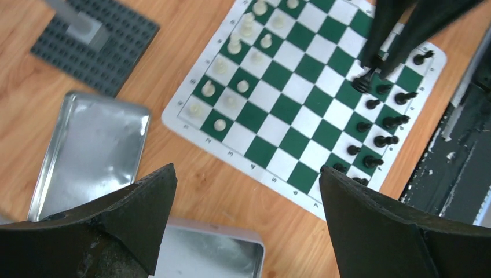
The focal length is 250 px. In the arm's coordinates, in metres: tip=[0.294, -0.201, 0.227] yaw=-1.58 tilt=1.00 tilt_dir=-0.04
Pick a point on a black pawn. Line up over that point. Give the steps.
Black pawn: at (383, 141)
Going straight down, the gripper lands at: (240, 169)
Offset right in the image ~ 0.212 m
Offset up in the image ~ 0.043 m
Image right, in the arm's axes = (cos(yaw), sin(yaw)) = (cos(-1.58), sin(-1.58)) = (-0.009, -1.000)
Image up, in the arm's axes = (-sin(yaw), cos(yaw)) = (1.000, -0.009)
Move = offset right * image right + offset up * image up = 0.212 * (-0.009, -1.000) + 0.043 * (1.000, -0.009) = (0.041, -0.212) m
New position = tip + move = (0.294, -0.201) + (0.041, -0.212) = (0.335, -0.413) m
Length of the move = sqrt(0.041**2 + (-0.212)**2) = 0.216 m
Lined up to begin with (within 0.02 m)? 0.216 >= 0.02, so no
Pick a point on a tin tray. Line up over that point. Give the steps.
Tin tray: at (91, 162)
Going straight down, the gripper lands at: (240, 169)
Offset right in the image ~ -0.207 m
Offset up in the image ~ 0.007 m
Image right, in the arm's axes = (cos(yaw), sin(yaw)) = (cos(-1.58), sin(-1.58)) = (-0.009, -1.000)
Image up, in the arm's axes = (-sin(yaw), cos(yaw)) = (1.000, -0.009)
Move = offset right * image right + offset up * image up = -0.207 * (-0.009, -1.000) + 0.007 * (1.000, -0.009) = (0.009, 0.207) m
New position = tip + move = (0.294, -0.201) + (0.009, 0.207) = (0.303, 0.006) m
Length of the move = sqrt(0.009**2 + 0.207**2) = 0.207 m
Lined up to begin with (within 0.02 m)? 0.207 >= 0.02, so no
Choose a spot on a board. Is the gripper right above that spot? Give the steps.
Board: at (292, 119)
Going straight down, the gripper lands at: (240, 169)
Offset right in the image ~ 0.075 m
Offset up in the image ~ 0.076 m
Image right, in the arm's axes = (cos(yaw), sin(yaw)) = (cos(-1.58), sin(-1.58)) = (-0.009, -1.000)
Image up, in the arm's axes = (-sin(yaw), cos(yaw)) = (1.000, -0.009)
Move = offset right * image right + offset up * image up = 0.075 * (-0.009, -1.000) + 0.076 * (1.000, -0.009) = (0.075, -0.076) m
New position = tip + move = (0.294, -0.201) + (0.075, -0.076) = (0.369, -0.277) m
Length of the move = sqrt(0.075**2 + (-0.076)**2) = 0.107 m
Lined up (within 0.02 m)? 0.107 >= 0.02, so no
